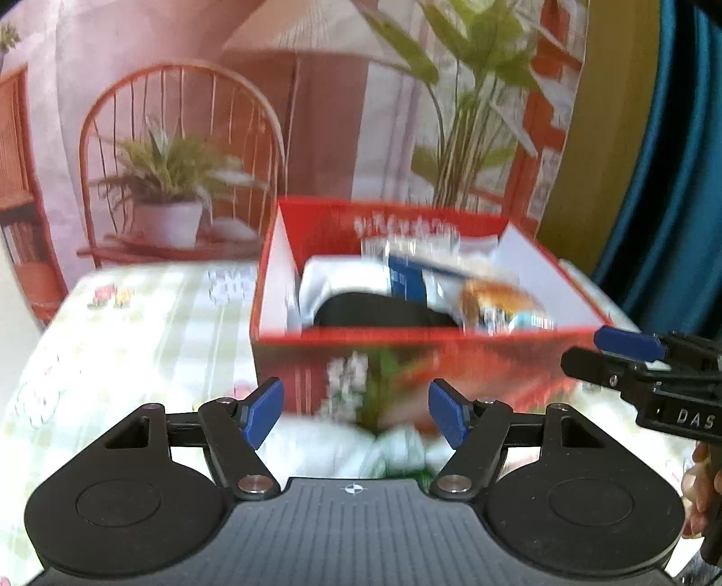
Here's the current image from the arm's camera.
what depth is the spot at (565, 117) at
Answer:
464 mm
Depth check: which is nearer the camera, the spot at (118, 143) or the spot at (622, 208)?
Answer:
The spot at (118, 143)
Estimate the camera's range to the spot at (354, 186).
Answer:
539 mm
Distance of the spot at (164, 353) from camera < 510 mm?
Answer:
Yes
